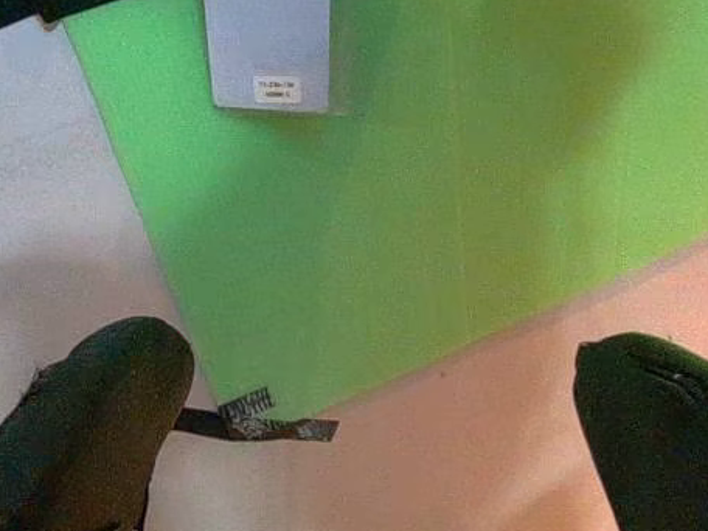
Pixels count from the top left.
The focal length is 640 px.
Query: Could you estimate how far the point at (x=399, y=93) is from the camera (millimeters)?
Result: about 308mm
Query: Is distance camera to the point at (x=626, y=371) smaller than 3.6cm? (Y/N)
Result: N
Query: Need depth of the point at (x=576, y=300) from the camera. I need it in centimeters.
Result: about 44.5cm
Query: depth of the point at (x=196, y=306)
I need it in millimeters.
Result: about 316mm
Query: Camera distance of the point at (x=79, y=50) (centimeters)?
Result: about 24.3cm
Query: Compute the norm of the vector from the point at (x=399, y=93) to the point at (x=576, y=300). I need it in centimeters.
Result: about 21.8cm
